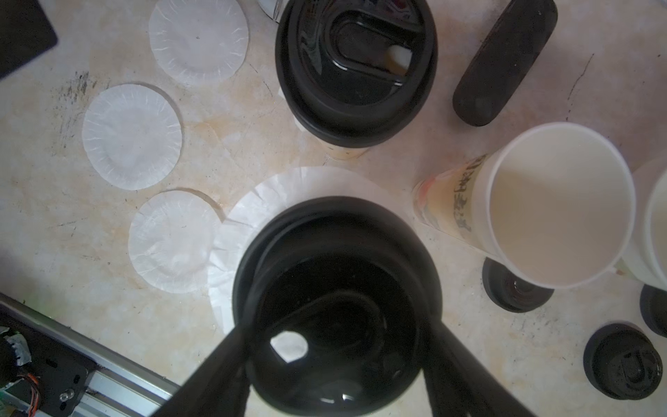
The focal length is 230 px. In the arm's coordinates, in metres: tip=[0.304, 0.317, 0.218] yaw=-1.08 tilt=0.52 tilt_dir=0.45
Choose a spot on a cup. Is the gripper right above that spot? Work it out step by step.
Cup: pixel (563, 174)
Spot straight below the gripper: (333, 256)
Gap right in the image ~ 0.152 m
Gap up in the image ~ 0.074 m
Image right, in the arm's axes = (cos(yaw), sin(yaw)) = (cos(-1.08), sin(-1.08)) = (0.471, -0.882)
Image up, in the arm's axes = (-sin(yaw), cos(yaw)) = (0.882, 0.471)
Move = gap right * image right + gap up * image up = 0.152 * (0.471, -0.882) + 0.074 * (0.882, 0.471) = (0.137, -0.099) m
New position = tip + move = (0.304, 0.317) + (0.137, -0.099) = (0.441, 0.218) m
Length of the move = sqrt(0.137**2 + (-0.099)**2) = 0.169 m
Lined up (within 0.02 m)? 0.169 >= 0.02, so no
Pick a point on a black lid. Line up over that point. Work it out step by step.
Black lid: pixel (515, 294)
Spot straight below the gripper: (333, 256)
Gap right in the image ~ 0.227 m
Gap up in the image ~ -0.041 m
Image right, in the arm's axes = (cos(yaw), sin(yaw)) = (cos(-1.08), sin(-1.08)) = (0.471, -0.882)
Image up, in the arm's axes = (-sin(yaw), cos(yaw)) = (0.882, 0.471)
Move = gap right * image right + gap up * image up = 0.227 * (0.471, -0.882) + (-0.041) * (0.882, 0.471) = (0.071, -0.220) m
New position = tip + move = (0.304, 0.317) + (0.071, -0.220) = (0.375, 0.097) m
Length of the move = sqrt(0.071**2 + (-0.220)**2) = 0.231 m
Lined up before the move (within 0.02 m)? 0.231 >= 0.02, so no
